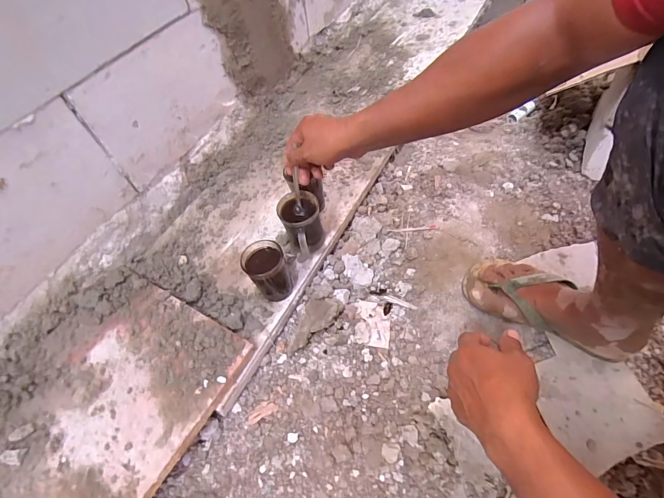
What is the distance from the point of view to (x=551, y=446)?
0.869 ft

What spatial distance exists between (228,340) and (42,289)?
1.042 feet

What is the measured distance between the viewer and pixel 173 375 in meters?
0.511

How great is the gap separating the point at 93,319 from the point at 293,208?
36.6 cm

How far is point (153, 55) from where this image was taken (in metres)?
0.582

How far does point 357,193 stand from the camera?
697 mm

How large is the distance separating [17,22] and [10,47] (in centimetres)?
3.0

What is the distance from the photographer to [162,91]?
2.029 feet

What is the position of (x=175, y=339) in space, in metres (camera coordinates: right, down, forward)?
(-0.237, 0.137, 0.538)

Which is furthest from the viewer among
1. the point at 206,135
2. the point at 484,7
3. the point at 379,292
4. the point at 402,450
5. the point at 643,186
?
the point at 484,7

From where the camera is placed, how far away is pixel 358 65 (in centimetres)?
93.3

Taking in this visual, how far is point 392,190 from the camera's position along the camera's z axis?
0.741 m

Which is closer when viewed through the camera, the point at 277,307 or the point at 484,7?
the point at 277,307

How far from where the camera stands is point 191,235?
676 mm

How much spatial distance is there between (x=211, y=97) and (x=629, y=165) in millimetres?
686

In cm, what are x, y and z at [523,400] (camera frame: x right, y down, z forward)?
(16.1, 12.7, 29.9)

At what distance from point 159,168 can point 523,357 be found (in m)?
0.665

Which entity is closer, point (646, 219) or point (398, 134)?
point (646, 219)

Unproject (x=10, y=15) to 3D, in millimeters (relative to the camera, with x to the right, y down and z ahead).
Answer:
(-382, -277, 422)

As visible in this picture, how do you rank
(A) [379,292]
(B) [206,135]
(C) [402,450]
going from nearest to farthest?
1. (C) [402,450]
2. (A) [379,292]
3. (B) [206,135]

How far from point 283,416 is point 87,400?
0.897ft

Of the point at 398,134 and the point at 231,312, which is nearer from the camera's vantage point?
the point at 398,134

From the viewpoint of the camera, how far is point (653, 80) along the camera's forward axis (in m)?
0.257
